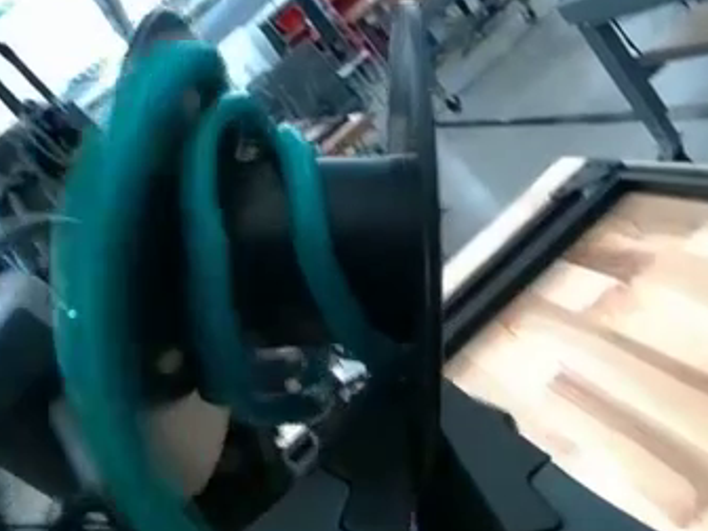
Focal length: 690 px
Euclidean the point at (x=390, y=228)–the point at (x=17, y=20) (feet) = 16.3
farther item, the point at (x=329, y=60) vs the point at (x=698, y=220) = point at (x=329, y=60)
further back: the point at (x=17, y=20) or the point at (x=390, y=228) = point at (x=17, y=20)
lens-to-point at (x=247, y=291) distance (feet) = 0.4
